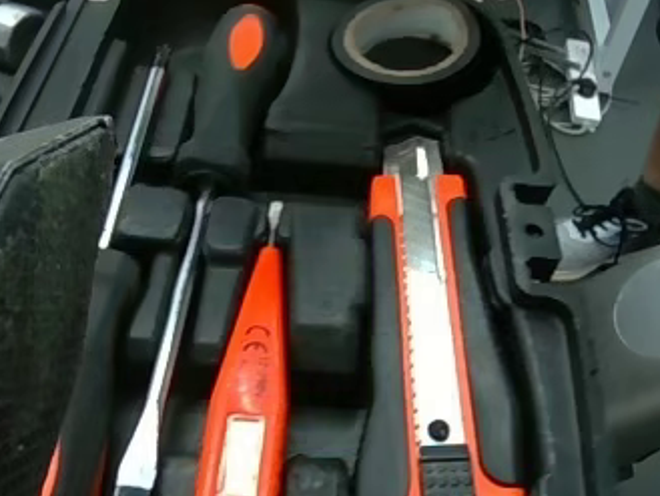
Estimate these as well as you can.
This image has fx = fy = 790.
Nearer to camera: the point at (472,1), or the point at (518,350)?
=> The point at (518,350).
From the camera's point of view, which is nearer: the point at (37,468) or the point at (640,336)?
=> The point at (37,468).
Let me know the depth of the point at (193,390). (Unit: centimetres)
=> 19.2 centimeters.
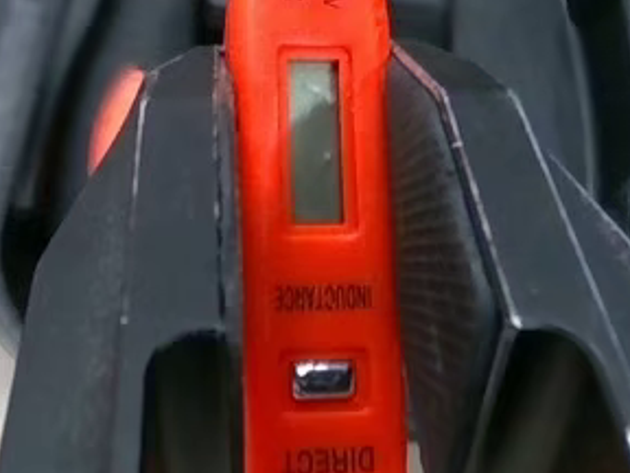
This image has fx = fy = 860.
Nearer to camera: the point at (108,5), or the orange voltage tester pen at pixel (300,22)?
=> The orange voltage tester pen at pixel (300,22).
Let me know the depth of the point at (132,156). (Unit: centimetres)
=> 7.0 centimeters.
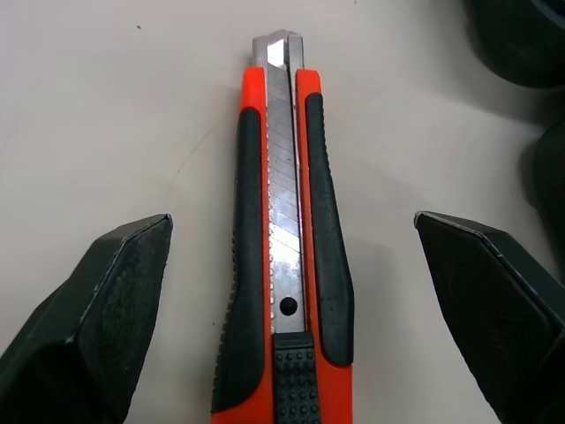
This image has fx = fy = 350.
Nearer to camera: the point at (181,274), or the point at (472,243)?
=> The point at (472,243).
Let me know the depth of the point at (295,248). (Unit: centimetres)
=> 9.7 centimeters.
